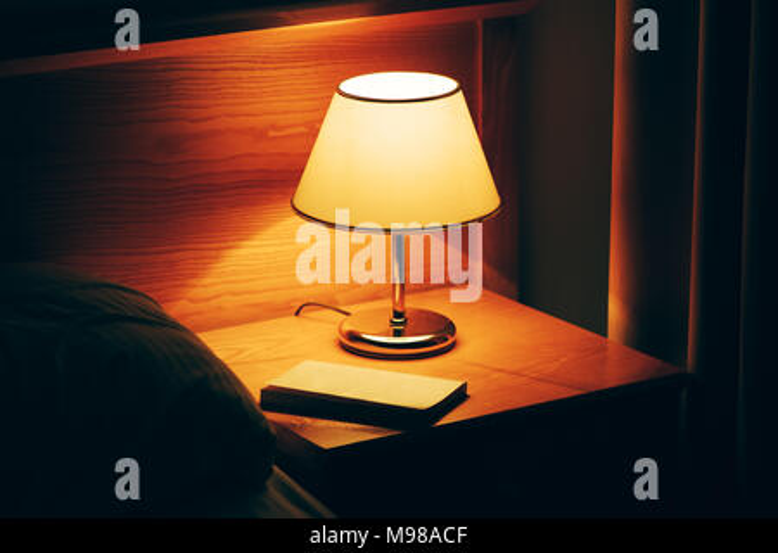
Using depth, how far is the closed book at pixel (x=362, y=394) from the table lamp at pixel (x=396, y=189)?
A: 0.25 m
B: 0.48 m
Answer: A
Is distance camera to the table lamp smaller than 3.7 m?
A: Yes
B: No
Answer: A
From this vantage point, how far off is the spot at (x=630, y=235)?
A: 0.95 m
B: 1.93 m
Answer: B
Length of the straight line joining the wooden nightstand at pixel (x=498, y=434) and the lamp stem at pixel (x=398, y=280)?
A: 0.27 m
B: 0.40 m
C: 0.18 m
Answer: A
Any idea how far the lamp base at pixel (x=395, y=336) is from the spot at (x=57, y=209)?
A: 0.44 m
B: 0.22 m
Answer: A
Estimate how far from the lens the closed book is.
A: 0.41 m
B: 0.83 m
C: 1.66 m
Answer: C
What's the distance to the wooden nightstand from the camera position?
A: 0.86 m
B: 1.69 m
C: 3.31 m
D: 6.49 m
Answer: B
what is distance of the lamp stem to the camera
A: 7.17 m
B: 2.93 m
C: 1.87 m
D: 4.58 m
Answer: C
